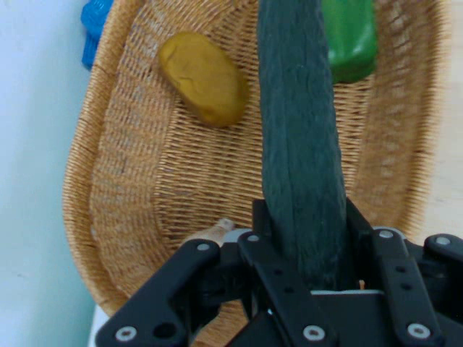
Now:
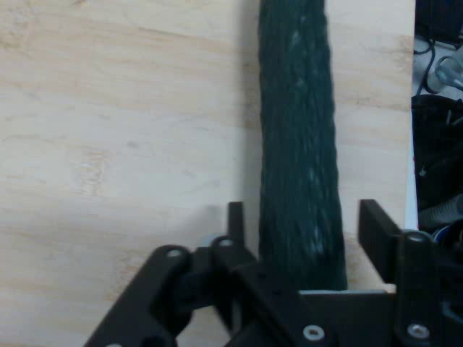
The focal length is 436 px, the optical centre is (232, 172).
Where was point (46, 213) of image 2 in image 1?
out of view
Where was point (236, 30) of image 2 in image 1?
out of view
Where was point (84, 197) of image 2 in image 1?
out of view
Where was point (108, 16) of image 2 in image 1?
out of view
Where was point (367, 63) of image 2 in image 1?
out of view
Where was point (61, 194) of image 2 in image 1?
out of view
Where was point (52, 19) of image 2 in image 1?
out of view
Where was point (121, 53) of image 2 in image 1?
out of view
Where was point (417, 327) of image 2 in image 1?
on the gripper
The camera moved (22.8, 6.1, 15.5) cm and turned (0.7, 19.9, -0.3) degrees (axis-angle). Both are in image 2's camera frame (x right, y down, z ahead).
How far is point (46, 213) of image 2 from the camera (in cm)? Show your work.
Match in image 1: out of view, so can't triangulate
Estimated depth ≈ 20.8 cm
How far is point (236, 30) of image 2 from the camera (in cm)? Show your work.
Match in image 1: out of view, so can't triangulate
Estimated depth ≈ 24.2 cm
